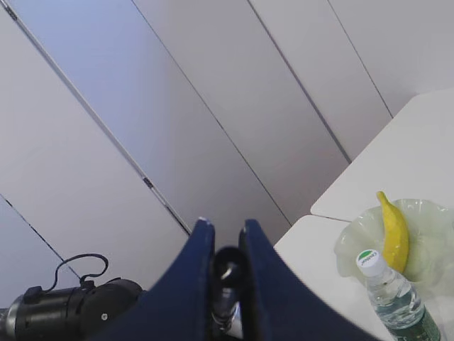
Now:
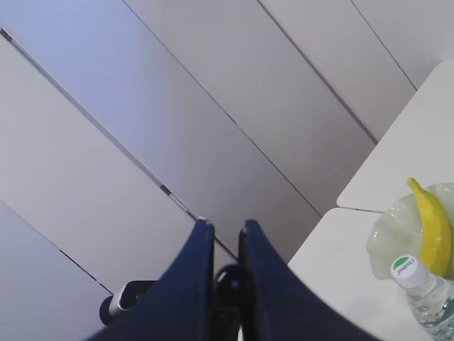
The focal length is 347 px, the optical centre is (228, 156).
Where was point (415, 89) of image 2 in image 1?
[391, 116]
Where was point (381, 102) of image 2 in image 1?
[359, 125]
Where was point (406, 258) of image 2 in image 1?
[370, 252]
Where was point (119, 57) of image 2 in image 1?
[118, 49]
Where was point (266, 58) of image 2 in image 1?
[258, 70]
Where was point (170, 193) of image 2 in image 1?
[152, 186]
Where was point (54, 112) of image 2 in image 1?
[47, 93]
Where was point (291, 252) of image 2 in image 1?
hidden
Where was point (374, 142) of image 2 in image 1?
[348, 160]
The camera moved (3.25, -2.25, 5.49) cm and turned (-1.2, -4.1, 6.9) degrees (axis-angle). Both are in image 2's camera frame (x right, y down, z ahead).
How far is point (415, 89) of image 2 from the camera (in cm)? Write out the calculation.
Match in image 1: (391, 116)
Lens distortion: small
With the camera's turn undone = (391, 116) rotated by (1.2, 4.1, -6.9) degrees = (416, 85)
Parallax in y = 85 - 89 = -4 px, too small to triangulate
Depth by eye ~ 125.1 cm
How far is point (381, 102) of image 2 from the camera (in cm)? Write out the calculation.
Match in image 1: (359, 125)
Lens distortion: small
With the camera's turn undone = (359, 125) rotated by (1.2, 4.1, -6.9) degrees = (383, 99)
Parallax in y = 99 - 102 = -3 px, too small to triangulate
Depth by eye ~ 140.7 cm
